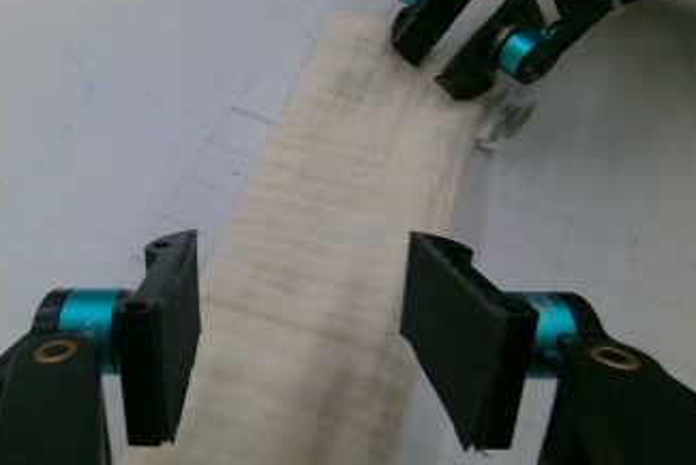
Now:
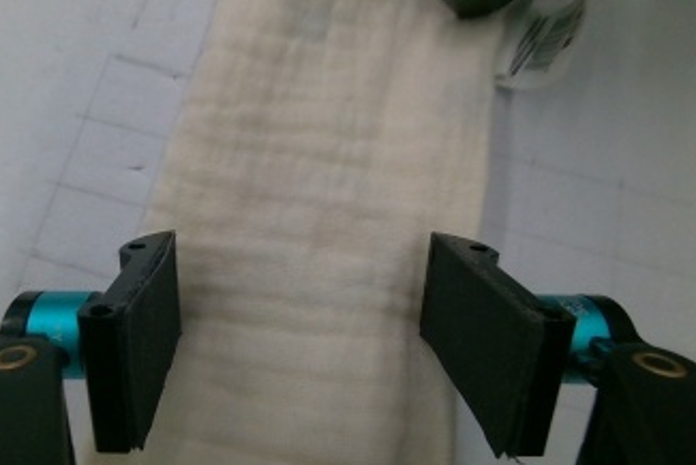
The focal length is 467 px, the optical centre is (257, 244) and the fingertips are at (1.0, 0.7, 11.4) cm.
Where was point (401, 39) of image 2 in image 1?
[411, 107]
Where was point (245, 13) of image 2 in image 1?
[313, 81]
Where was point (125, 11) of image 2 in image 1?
[240, 83]
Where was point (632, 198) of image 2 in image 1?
[576, 229]
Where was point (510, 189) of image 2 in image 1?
[486, 214]
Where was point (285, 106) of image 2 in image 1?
[332, 132]
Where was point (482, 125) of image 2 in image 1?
[458, 156]
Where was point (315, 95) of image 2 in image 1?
[352, 129]
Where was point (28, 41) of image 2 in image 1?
[179, 95]
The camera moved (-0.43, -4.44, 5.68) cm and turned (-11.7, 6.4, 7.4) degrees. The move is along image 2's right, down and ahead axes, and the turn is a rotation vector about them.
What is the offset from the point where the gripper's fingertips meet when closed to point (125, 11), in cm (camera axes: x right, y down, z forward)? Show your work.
In image 1: (240, 83)
Lens distortion: small
Corrected for the turn = (240, 83) rotated by (11.7, -6.4, -7.4) degrees = (153, -29)
Parallax in y = -29 - 11 = -40 px
Pixels from centre = -29 - 244 = -273 px
Depth = (focal length · move down - pixels from centre · move ahead) / parallax = (467 · (-4.44) - (-273) · 5.68) / (-40) = (-2073.48 - (-1550.64)) / (-40) = -522.84 / (-40) = 13.1 cm
Right of the camera = (x - centre x) · depth / focal length = (125 - 257) · 13.1 / 467 = -3.7 cm
Down from the camera = (y - centre y) · depth / focal length = (11 - 244) · 13.1 / 467 = -6.5 cm
Offset = (right, down, depth) - fingertips = (-3.7, -6.5, 13.1) - (1.0, 0.7, 11.4) = (-4.7, -7.2, 1.7) cm
Between the fingers? no
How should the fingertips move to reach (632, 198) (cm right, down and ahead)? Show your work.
In image 1: (576, 229)
Lens distortion: small
Corrected for the turn = (576, 229) rotated by (11.7, -6.4, -7.4) degrees = (504, 99)
Parallax in x = 504 - 632 = -128 px
Pixels from centre = 504 - 257 = 247 px
Depth = (focal length · move right - pixels from centre · move ahead) / parallax = (467 · (-0.43) - 247 · 5.68) / (-128) = (-200.81 - 1402.96) / (-128) = -1603.77 / (-128) = 12.5 cm
Right of the camera ≈ 10.2 cm
Down from the camera ≈ -1.3 cm
Offset = (right, down, depth) - fingertips = (10.2, -1.3, 12.5) - (1.0, 0.7, 11.4) = (9.2, -2.0, 1.1) cm
Between the fingers? no
